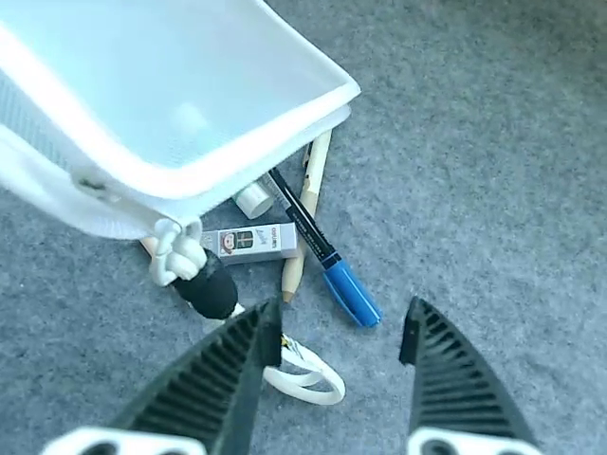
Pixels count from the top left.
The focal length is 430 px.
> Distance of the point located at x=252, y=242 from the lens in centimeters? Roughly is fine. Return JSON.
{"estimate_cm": 23}
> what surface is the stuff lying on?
mottled grey, felt-like surface
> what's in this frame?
A gripper's two dark ribbed fingers point at a blue-capped marker, a pencil, a small labelled box and a white cord, with a white mesh-sided pouch or case partly covering some of them.
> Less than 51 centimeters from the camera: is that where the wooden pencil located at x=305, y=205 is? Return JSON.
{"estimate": true}
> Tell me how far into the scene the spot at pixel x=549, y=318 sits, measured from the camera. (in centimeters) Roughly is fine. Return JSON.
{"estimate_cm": 26}
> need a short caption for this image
Gripper above stationery and a white pouch
